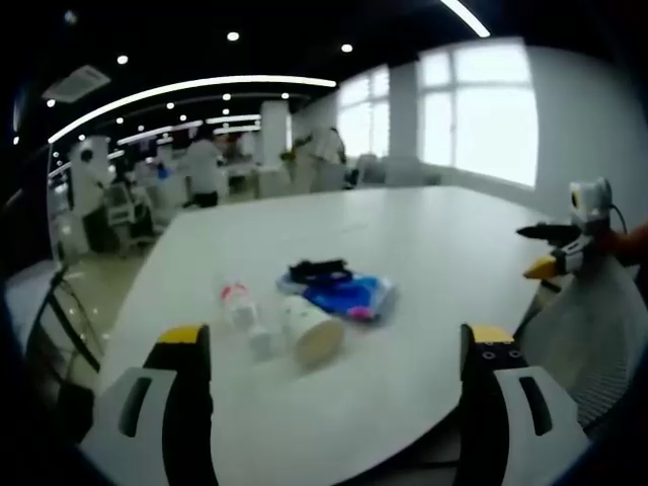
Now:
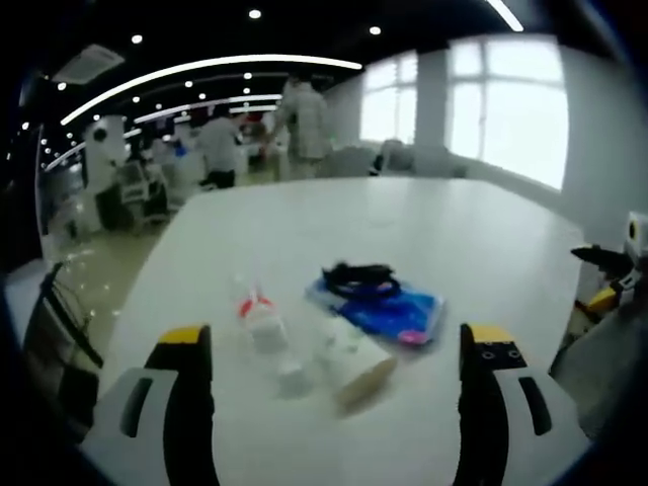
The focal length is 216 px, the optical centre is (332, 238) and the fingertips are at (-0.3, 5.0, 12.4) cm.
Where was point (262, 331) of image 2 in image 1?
[238, 311]
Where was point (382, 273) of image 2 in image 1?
[336, 264]
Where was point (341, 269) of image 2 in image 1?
[305, 265]
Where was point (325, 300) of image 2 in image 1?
[292, 289]
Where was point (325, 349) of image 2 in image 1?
[284, 317]
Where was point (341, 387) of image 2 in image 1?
[295, 343]
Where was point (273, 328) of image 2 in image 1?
[247, 307]
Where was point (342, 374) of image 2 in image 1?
[297, 334]
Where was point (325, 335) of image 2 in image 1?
[284, 308]
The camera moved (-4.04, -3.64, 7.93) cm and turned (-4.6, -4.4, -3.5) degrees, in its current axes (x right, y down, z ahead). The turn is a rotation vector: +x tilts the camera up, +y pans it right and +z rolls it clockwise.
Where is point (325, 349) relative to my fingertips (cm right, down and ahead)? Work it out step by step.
In image 1: (284, 317)
Lens distortion: too large to triangulate
Depth by eye ≈ 20.1 cm
Right of the camera ≈ -0.7 cm
Down from the camera ≈ 11.4 cm
Offset = (right, down, depth) − fingertips = (-0.7, 11.4, 20.1) − (-0.3, 5.0, 12.4) = (-0.4, 6.4, 7.7) cm
Between the fingers? no
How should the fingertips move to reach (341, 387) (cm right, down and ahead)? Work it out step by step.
In image 1: (295, 343)
Lens distortion: too large to triangulate
Depth by eye ≈ 16.2 cm
Right of the camera ≈ 0.8 cm
Down from the camera ≈ 13.5 cm
Offset = (right, down, depth) − fingertips = (0.8, 13.5, 16.2) − (-0.3, 5.0, 12.4) = (1.1, 8.5, 3.8) cm
Between the fingers? no
